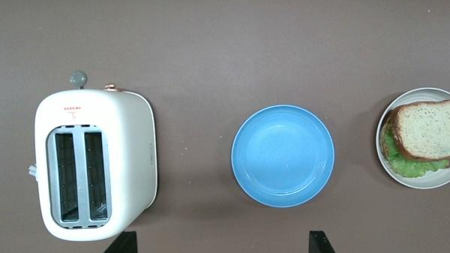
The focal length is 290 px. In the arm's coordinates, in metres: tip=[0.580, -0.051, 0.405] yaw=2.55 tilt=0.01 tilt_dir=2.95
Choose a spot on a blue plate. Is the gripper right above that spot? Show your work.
Blue plate: pixel (282, 149)
Where the gripper would land: (235, 142)
Gap right in the picture ≈ 0.092 m
Gap up in the picture ≈ -0.019 m
Picture right, in the arm's axes = (cos(yaw), sin(yaw)) = (cos(2.55), sin(2.55)) = (-0.830, 0.558)
Picture up, in the arm's axes = (-sin(yaw), cos(yaw)) = (-0.558, -0.830)
Move = gap right × picture right + gap up × picture up = 0.092 × (-0.830, 0.558) + (-0.019) × (-0.558, -0.830) = (-0.066, 0.067) m
Target = tip + move = (0.580, -0.051) + (-0.066, 0.067) = (0.514, 0.016) m
Length of the move = √((-0.066)² + 0.067²) = 0.094 m
Lined up (within 0.02 m)? 0.094 ≥ 0.02, so no
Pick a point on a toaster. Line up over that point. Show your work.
Toaster: pixel (95, 146)
Where the gripper would land: (235, 142)
Gap right in the picture ≈ -0.211 m
Gap up in the picture ≈ 0.013 m
Picture right, in the arm's axes = (cos(yaw), sin(yaw)) = (cos(2.55), sin(2.55)) = (-0.830, 0.558)
Picture up, in the arm's axes = (-sin(yaw), cos(yaw)) = (-0.558, -0.830)
Move = gap right × picture right + gap up × picture up = -0.211 × (-0.830, 0.558) + 0.013 × (-0.558, -0.830) = (0.168, -0.129) m
Target = tip + move = (0.580, -0.051) + (0.168, -0.129) = (0.748, -0.180) m
Length of the move = √(0.168² + (-0.129)²) = 0.212 m
Lined up already (within 0.02 m)? 0.212 ≥ 0.02, so no
